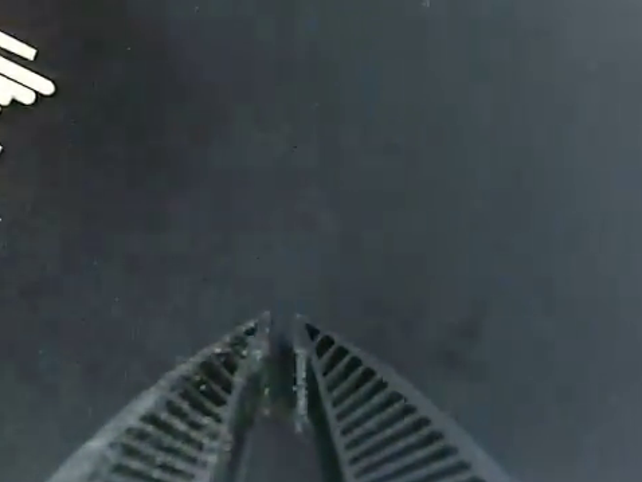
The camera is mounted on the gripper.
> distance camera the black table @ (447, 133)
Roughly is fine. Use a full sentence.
From the viewpoint of this photo, the black table @ (447, 133) is 33 cm away.
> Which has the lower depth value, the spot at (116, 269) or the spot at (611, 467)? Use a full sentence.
Between the spot at (116, 269) and the spot at (611, 467), the one more in the foreground is the spot at (116, 269).
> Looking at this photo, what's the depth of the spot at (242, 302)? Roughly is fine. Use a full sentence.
The spot at (242, 302) sits 25 cm from the camera.
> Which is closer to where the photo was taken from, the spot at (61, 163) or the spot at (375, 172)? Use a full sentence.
Out of the spot at (61, 163) and the spot at (375, 172), closest to the camera is the spot at (61, 163).
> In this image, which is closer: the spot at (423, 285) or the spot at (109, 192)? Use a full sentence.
Comparing how far the spot at (423, 285) and the spot at (109, 192) are from the camera, the nearer is the spot at (109, 192).
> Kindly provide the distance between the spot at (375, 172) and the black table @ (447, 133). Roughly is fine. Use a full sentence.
The actual distance between the spot at (375, 172) and the black table @ (447, 133) is close to 6 cm.
